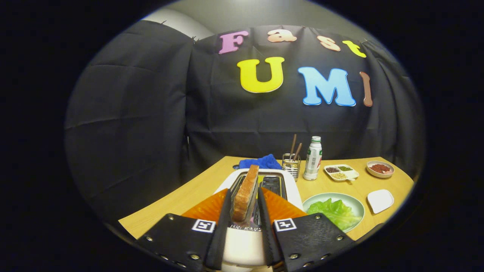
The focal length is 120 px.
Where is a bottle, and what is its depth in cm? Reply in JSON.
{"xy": [315, 150], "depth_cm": 42.6}
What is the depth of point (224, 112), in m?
0.813
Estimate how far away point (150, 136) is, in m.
0.640
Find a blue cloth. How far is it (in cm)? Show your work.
Position in the image: (266, 163)
Endpoints: (240, 160), (277, 161)
Apparent size = √((277 - 240)² + (161 - 160)²) = 37 px
True size ≈ 16.4 cm
Depth = focal length × true size / apparent size = 120 × 16.4 / 37 = 53.2 cm
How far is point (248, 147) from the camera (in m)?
0.813
